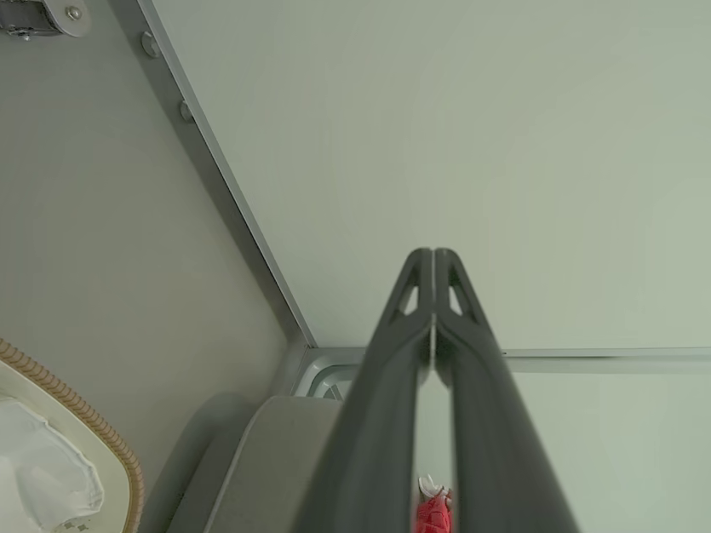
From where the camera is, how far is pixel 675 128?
460 millimetres

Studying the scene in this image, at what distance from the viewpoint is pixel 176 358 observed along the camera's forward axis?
68.7cm

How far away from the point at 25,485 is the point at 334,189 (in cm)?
48.7

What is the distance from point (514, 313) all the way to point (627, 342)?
0.228m

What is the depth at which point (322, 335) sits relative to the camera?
91.3 centimetres

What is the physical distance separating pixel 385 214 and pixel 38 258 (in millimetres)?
440

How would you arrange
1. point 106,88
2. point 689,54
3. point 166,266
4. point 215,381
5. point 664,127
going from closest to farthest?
point 689,54, point 664,127, point 106,88, point 166,266, point 215,381

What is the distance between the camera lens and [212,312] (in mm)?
767

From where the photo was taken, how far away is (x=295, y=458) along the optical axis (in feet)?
2.113

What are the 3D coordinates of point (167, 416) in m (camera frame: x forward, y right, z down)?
(0.667, -0.274, 0.221)

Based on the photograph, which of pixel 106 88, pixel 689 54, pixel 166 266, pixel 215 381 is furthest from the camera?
pixel 215 381

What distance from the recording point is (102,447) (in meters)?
0.418

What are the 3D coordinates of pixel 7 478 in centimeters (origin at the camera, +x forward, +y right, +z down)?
(41.2, -31.1, 19.0)

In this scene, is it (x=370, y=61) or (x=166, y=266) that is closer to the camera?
(x=370, y=61)

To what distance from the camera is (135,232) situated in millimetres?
622

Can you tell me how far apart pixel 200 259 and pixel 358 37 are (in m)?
0.446

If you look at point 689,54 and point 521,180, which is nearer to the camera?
point 689,54

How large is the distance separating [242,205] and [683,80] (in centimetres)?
66.8

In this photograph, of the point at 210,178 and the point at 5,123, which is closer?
the point at 5,123

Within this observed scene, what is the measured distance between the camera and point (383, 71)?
52.3 centimetres

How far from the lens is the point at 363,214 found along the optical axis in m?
0.682

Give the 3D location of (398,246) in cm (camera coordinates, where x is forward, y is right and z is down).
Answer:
(70.6, 7.4, -3.5)

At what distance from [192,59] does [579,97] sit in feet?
1.706
